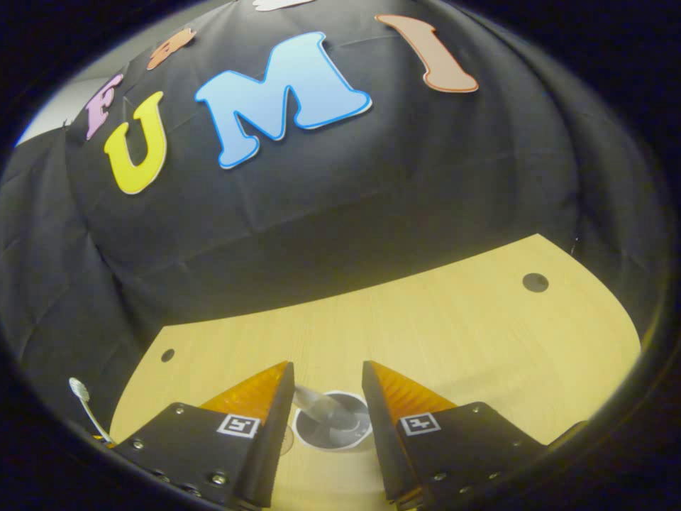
Prompt: Need to know if point column 133, row 319 is further from the camera than point column 279, row 184.
Response: yes

Prompt: Is point column 281, row 330 less than 7 inches out from the lens?
Response: no

Prompt: Point column 275, row 292 from point column 281, row 330, distance in inches? Just the number.
Response: 6.1

Prompt: Which sits in front relative to the camera, point column 513, row 347 or point column 478, row 407?
Response: point column 478, row 407

